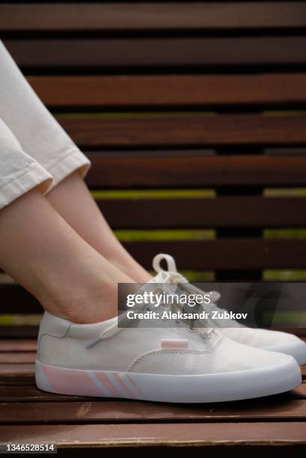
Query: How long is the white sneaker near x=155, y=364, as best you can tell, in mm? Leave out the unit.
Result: 261
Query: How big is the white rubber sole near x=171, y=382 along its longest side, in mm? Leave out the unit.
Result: 256
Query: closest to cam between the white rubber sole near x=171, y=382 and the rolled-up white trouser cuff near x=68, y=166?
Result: white rubber sole
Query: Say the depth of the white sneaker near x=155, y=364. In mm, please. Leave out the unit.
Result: 798
